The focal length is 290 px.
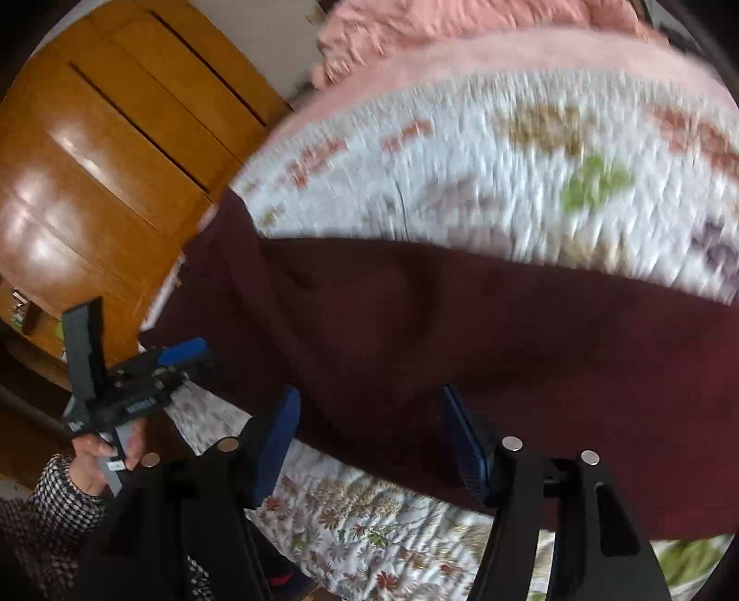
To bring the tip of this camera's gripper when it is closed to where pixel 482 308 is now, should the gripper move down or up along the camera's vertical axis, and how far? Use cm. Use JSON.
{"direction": "up", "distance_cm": 4.1}

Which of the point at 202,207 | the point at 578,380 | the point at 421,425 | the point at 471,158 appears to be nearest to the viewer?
the point at 578,380

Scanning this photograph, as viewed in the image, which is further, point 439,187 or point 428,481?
point 439,187

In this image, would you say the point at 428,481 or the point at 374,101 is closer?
the point at 428,481

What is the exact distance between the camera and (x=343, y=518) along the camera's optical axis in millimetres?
148

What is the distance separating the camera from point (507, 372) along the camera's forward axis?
0.15 m

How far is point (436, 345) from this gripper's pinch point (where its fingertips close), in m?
0.07

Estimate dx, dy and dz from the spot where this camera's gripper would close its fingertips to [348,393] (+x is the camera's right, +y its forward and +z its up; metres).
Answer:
(-0.015, 0.062, -0.017)

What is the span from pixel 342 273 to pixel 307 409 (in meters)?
0.12

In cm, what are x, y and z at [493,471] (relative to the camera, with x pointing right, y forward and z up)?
(3.8, 7.0, -4.7)

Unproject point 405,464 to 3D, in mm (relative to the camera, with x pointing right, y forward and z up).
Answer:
(22, 153, -90)

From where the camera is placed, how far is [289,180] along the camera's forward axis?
0.46 meters

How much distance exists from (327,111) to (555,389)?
2.777 ft

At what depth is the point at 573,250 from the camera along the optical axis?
0.16 metres

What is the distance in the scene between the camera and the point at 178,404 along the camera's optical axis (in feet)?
1.06

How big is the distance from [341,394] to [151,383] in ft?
0.53

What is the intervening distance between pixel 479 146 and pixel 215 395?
405 mm

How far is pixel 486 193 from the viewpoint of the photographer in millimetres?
223

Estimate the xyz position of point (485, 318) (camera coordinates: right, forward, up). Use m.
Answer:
(0.073, 0.168, -0.002)

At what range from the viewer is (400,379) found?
0.18 meters

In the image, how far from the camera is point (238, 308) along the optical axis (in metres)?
0.31

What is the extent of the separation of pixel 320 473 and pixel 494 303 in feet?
0.54

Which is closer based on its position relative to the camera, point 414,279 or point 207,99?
point 414,279

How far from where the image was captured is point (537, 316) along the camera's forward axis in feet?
0.50

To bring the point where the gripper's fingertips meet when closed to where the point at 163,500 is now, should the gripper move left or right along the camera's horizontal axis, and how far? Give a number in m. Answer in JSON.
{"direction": "left", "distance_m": 0.056}

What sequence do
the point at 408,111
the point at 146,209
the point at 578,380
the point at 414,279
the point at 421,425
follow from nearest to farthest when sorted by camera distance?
the point at 578,380
the point at 421,425
the point at 414,279
the point at 408,111
the point at 146,209

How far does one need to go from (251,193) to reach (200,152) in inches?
58.80
